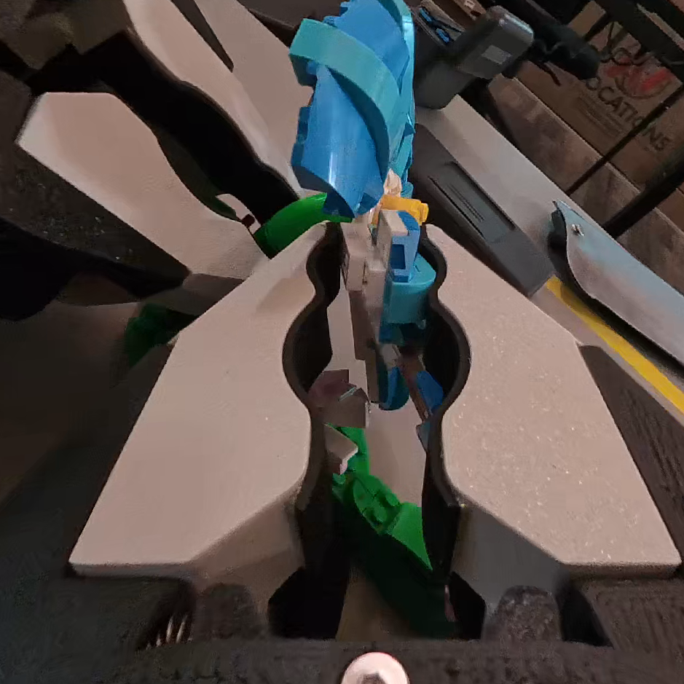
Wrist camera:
Depth estimate for the point at (x=474, y=89), please. Use centimetres. Answer: Roughly 220 cm
Let me know the depth of the point at (x=520, y=110). Use centimetres. Answer: Roughly 313 cm
How far back from the lens is the point at (x=191, y=456)? Use centimetres. Answer: Roughly 8 cm
Report the point-to-point distance between the point at (x=169, y=621) and the point at (x=191, y=456). Use centimetres. Answer: Roughly 2 cm
Tell me how far into the scene the point at (x=73, y=205) sits, measured from the camera. Use centimetres. Answer: Roughly 10 cm
What's the depth of the point at (x=542, y=270) in this frame? Use centimetres. Answer: Roughly 33 cm
Give me the range from the camera to the point at (x=169, y=621). Use centimetres. Answer: Roughly 7 cm
Depth to the point at (x=534, y=17), please. Use centimetres. Answer: Roughly 196 cm
